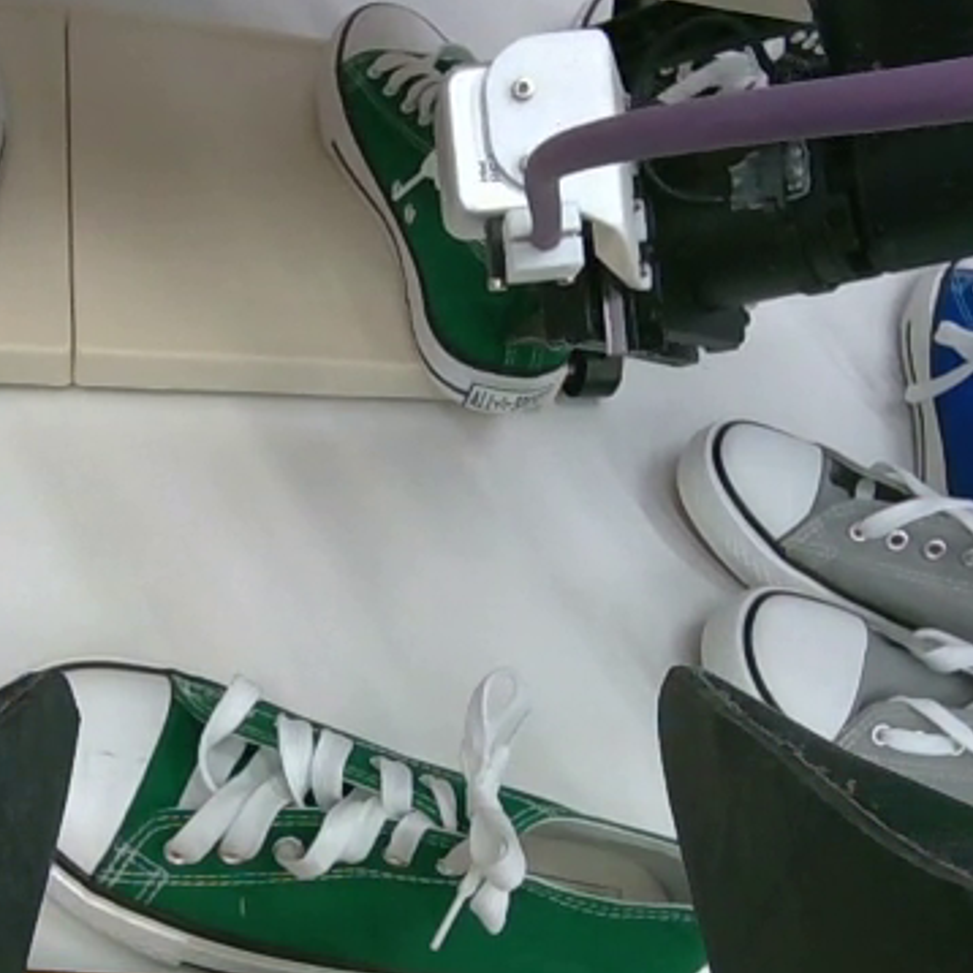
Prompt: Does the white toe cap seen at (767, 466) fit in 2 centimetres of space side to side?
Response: no

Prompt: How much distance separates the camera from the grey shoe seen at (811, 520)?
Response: 47 centimetres

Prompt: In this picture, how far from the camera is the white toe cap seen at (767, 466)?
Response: 48 centimetres

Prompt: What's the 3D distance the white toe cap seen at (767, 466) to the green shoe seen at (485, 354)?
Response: 14 centimetres

